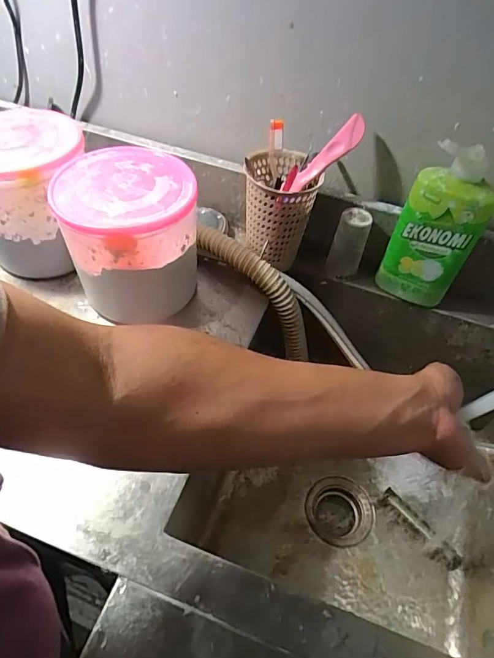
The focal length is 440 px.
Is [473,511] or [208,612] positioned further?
[473,511]

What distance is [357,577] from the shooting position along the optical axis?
68.0 centimetres

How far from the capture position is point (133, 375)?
273 millimetres

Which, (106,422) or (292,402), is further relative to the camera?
(292,402)

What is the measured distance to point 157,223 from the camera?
0.455 m

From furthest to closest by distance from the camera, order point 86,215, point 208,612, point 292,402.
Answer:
point 86,215, point 208,612, point 292,402

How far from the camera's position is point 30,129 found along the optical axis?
1.824 ft

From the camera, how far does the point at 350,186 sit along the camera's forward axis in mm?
620

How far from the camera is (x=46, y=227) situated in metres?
0.557

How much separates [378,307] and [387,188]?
17.0 centimetres

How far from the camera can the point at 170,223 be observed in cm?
46.5

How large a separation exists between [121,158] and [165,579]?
0.456m

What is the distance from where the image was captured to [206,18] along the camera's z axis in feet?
1.556

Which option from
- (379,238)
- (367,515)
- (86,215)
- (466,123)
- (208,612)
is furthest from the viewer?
(367,515)

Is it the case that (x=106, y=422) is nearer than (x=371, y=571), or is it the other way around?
(x=106, y=422)

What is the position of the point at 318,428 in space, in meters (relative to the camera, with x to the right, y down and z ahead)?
(0.049, 0.069, 0.305)

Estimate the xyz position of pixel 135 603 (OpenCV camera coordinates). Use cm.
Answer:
(-9.5, 23.4, 37.7)

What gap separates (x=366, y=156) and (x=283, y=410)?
0.442 metres

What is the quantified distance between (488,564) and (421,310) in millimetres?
378

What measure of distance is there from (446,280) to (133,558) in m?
0.489

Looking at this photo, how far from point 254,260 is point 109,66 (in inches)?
18.64

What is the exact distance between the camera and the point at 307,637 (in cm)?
37.0

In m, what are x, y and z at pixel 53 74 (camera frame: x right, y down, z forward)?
(-0.303, -0.398, 0.692)
